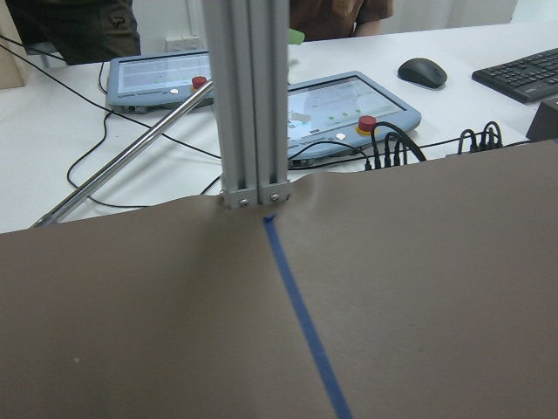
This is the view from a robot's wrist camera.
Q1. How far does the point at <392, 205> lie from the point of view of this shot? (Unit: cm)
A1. 41.8 cm

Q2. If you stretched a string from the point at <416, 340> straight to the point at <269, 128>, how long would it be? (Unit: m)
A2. 0.215 m

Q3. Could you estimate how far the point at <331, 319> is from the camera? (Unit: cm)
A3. 31.8 cm

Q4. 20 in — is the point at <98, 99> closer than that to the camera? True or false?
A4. false

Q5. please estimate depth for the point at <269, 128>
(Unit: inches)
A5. 14.5 in

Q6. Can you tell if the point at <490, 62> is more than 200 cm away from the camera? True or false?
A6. false

